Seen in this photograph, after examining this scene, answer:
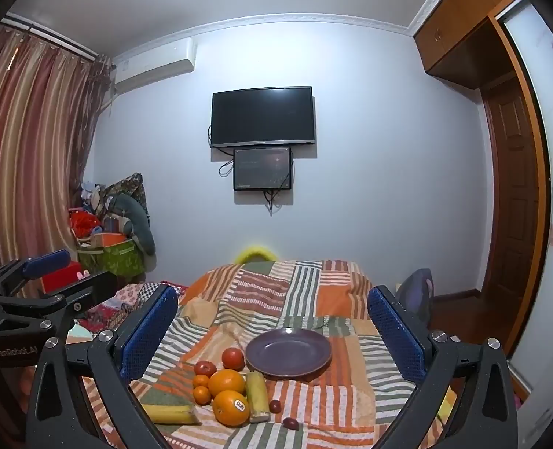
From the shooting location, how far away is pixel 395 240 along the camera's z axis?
1543 millimetres

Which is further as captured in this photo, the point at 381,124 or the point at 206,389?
the point at 381,124

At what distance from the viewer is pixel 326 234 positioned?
5.180 ft

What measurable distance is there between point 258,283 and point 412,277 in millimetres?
1249

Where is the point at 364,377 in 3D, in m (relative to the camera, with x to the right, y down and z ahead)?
(0.181, 0.310, 0.357)

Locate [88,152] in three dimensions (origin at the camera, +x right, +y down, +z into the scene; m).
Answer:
(-1.832, -0.710, 1.557)

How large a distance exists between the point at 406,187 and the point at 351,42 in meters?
1.294

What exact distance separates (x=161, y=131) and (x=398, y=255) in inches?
84.12

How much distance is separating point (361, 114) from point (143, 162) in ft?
5.806

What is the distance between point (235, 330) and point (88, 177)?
2.189m

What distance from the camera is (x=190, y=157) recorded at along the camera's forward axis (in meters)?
1.586

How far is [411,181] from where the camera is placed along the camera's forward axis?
1.479 m

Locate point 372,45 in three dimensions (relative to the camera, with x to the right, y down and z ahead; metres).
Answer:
(0.826, -1.519, 1.347)

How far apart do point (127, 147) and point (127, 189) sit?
0.428 meters

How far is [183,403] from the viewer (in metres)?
0.280

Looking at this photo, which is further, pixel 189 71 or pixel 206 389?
pixel 189 71

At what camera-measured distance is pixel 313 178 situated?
1.539 metres

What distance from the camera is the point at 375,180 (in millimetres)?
1503

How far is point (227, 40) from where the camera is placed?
4.693ft

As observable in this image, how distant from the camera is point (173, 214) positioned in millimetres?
1651

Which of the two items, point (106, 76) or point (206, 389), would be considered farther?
point (106, 76)
